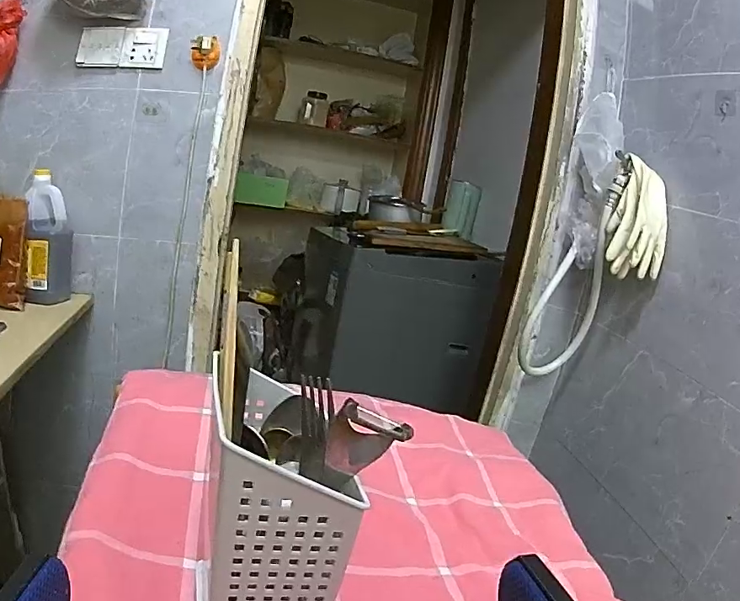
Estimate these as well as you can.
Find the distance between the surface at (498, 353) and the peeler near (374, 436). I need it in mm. Approximately 1009 mm.
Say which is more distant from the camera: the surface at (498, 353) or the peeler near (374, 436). The surface at (498, 353).
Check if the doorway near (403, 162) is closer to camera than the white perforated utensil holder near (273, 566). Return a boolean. False
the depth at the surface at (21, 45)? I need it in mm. Approximately 759 mm.
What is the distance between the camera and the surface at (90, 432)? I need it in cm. Approximately 96.4 cm.
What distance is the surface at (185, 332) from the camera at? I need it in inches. Approximately 38.8 in.
